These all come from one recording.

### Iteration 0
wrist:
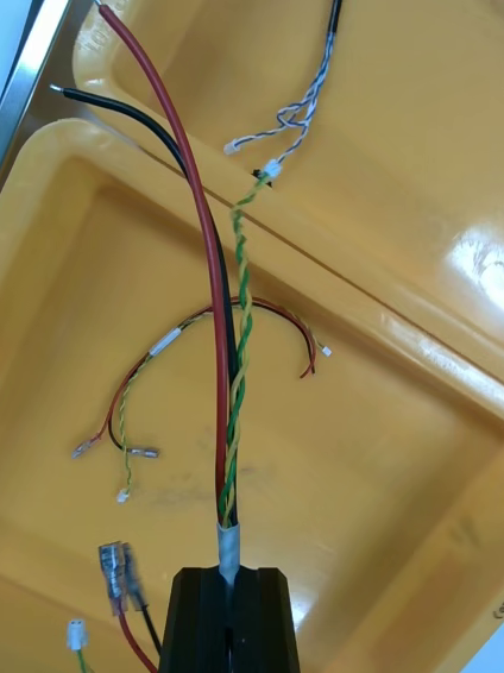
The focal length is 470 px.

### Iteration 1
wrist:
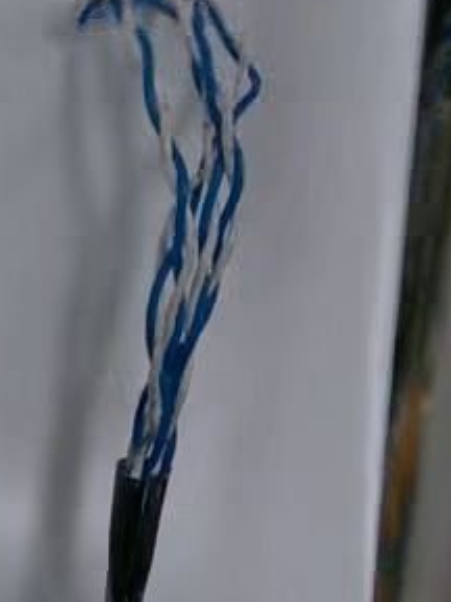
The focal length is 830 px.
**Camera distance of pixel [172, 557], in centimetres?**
13.5

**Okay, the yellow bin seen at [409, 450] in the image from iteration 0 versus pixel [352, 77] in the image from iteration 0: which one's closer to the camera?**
pixel [352, 77] in the image from iteration 0

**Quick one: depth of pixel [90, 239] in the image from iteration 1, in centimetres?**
11.3

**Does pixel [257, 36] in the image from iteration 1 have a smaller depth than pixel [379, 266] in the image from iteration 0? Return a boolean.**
true

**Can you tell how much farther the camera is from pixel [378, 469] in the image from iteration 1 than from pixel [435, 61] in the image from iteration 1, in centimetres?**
2.3

